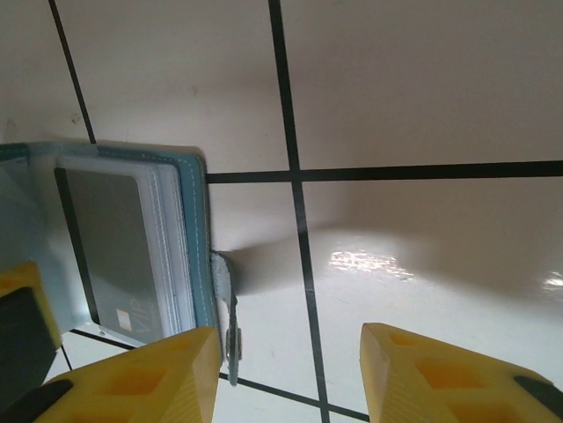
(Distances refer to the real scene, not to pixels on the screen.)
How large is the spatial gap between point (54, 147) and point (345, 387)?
17.3 cm

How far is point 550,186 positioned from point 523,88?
0.03 metres

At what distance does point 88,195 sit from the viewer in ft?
0.51

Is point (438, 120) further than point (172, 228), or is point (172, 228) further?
point (172, 228)

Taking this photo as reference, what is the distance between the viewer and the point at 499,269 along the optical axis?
9.8cm

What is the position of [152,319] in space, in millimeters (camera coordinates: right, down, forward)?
(-60, 49, 162)

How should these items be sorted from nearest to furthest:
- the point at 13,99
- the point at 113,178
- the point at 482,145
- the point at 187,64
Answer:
the point at 482,145 < the point at 187,64 < the point at 113,178 < the point at 13,99

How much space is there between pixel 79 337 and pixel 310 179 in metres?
0.20

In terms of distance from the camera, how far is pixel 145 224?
0.467 ft

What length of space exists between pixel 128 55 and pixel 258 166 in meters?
0.07

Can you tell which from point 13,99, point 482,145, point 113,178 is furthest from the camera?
point 13,99

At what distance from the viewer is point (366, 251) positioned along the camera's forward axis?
4.52 inches

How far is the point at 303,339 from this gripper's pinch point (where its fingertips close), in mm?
50

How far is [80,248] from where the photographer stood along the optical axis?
17.0cm

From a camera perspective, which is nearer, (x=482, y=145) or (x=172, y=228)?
(x=482, y=145)

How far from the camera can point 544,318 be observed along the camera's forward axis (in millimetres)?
97

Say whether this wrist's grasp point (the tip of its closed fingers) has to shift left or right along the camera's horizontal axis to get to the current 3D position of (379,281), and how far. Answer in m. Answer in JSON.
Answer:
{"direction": "right", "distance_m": 0.031}

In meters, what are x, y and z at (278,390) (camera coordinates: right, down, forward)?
(-0.001, 0.080, 0.157)

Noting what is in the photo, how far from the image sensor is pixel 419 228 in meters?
0.10

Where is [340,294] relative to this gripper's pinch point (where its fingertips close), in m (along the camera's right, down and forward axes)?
(0.019, -0.006, 0.032)

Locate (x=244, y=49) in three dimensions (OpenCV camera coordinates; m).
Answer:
(-0.012, -0.053, 0.110)

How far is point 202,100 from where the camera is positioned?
12.4 centimetres

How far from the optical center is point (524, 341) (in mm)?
102

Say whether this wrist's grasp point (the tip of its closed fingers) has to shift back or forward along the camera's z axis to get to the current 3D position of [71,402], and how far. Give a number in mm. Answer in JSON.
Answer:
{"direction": "back", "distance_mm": 35}

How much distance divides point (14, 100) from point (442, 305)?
0.21 m

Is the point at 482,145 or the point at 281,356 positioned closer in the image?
the point at 482,145
